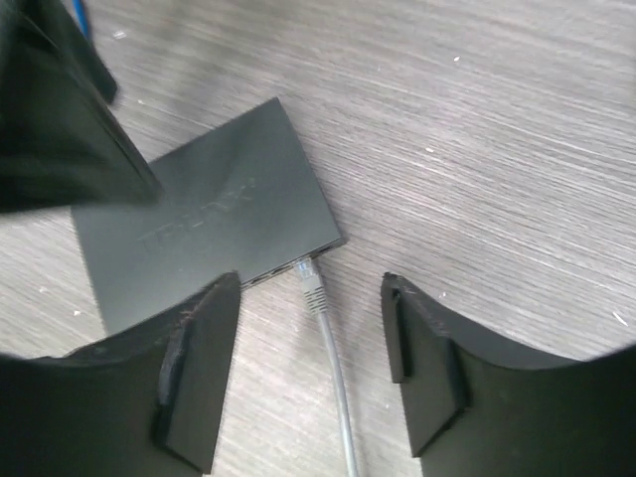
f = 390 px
Camera distance of the spot at pixel (315,202)? (in millimeters)
228 mm or so.
Measure the spot at pixel (359,216) to the spot at pixel (274,176), straight line. (in millimeters)
59 mm or so.
What is the distance between the spot at pixel (457,332) and the spot at pixel (315,202), measured point to point? (in millimeters)
150 mm
Tell me the distance from the camera to the spot at pixel (455,114). (in millimeters)
Its depth is about 246 mm.
how far the spot at pixel (455,114) from the spot at pixel (411,53)
(in millimeters)
The distance is about 53 mm.
From this vantage point, how far off is the spot at pixel (359,216)? (in millimeters)
Roughly 248 mm from the viewpoint.
Looking at this photo, what's the depth of the spot at pixel (457,332)? (in millimeters)
Close to 89 mm.
Find the distance between the spot at pixel (274,176) and the camera. (in millimeters)
I'd say 235 mm.
